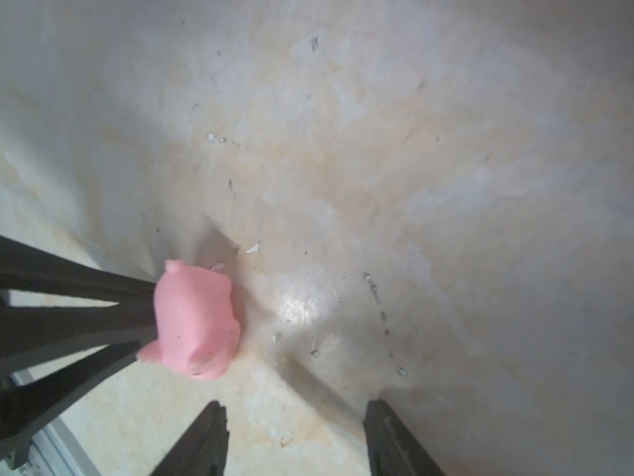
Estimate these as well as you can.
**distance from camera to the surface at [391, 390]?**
9.2 cm

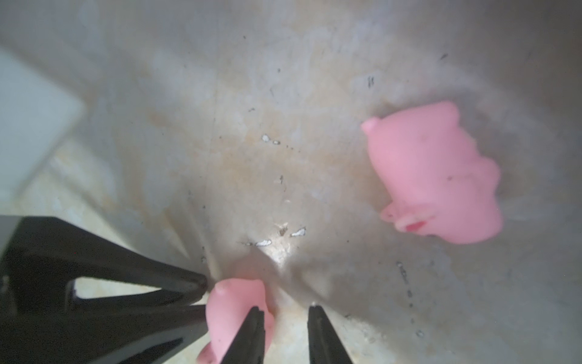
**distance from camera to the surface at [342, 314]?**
10.4 cm

